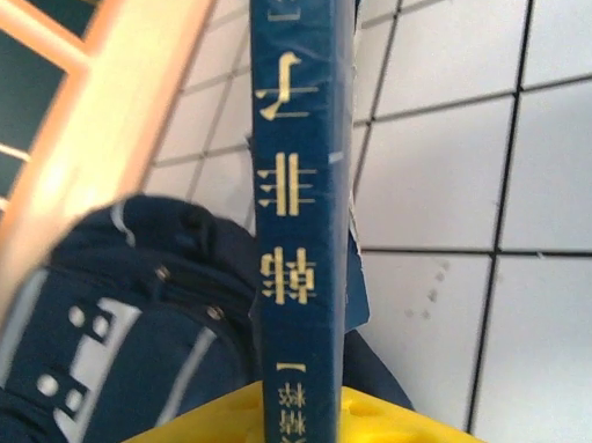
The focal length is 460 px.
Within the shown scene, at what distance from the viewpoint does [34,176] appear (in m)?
0.480

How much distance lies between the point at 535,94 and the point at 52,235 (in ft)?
1.533

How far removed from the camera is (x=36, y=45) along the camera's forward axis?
1.602 ft

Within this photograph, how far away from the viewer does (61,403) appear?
0.349m

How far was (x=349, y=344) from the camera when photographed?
0.242 meters

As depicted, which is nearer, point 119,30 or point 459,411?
point 459,411

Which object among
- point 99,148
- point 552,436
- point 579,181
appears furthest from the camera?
point 99,148

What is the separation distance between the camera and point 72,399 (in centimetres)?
34.5

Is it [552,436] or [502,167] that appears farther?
[502,167]

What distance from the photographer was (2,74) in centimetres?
46.4

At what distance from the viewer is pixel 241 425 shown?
71 millimetres

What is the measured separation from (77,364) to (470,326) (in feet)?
0.990

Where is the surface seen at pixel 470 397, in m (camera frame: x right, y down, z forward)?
(0.083, 0.084, 0.214)

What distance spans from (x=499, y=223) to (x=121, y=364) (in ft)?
0.844

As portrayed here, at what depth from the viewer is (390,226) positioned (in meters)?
0.286

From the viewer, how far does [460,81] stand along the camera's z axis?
0.299 meters

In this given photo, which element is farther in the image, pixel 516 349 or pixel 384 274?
pixel 384 274

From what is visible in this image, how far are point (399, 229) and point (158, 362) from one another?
0.169 m

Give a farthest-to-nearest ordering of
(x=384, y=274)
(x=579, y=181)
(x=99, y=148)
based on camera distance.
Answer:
(x=99, y=148)
(x=384, y=274)
(x=579, y=181)

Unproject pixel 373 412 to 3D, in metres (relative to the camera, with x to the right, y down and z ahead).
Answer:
(0.013, 0.033, 0.077)

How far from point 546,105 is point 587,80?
0.022 meters

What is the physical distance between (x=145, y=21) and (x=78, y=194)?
0.780 feet

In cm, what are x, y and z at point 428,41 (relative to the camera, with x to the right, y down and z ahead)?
(9.4, -12.8, 33.3)
